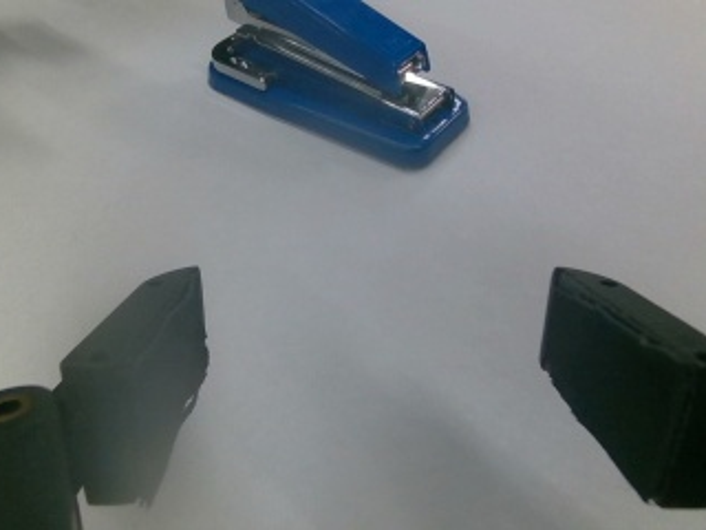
As seen in the photo, which lies farther from the camera: the stapler near (x=338, y=78) or the spot at (x=226, y=283)?
=> stapler near (x=338, y=78)
As seen in the photo, which lies farther from the camera: the spot at (x=442, y=93) or the spot at (x=462, y=285)?
=> spot at (x=442, y=93)
As seen in the photo, which lies farther from the camera: the spot at (x=512, y=202) or the spot at (x=208, y=327)?
=> spot at (x=512, y=202)
As seen in the photo, which lies farther from the camera: the spot at (x=521, y=319) or the spot at (x=153, y=312)?
=> spot at (x=521, y=319)
